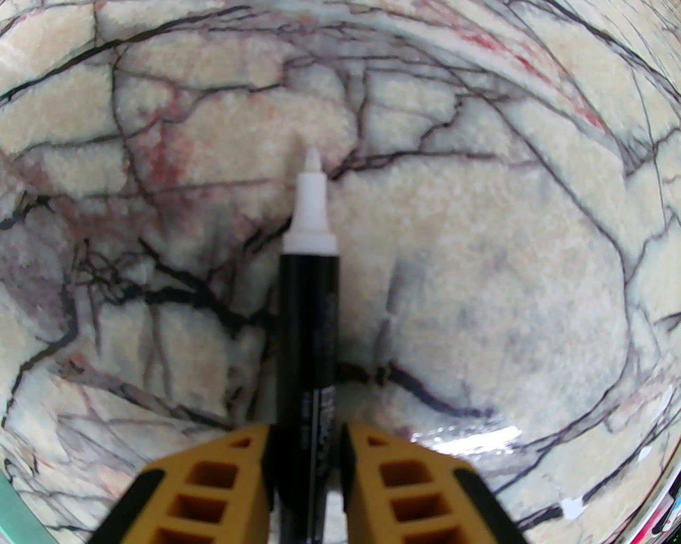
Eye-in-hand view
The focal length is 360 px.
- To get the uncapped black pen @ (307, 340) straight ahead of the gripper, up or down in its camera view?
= up
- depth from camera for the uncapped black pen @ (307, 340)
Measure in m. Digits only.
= 0.079
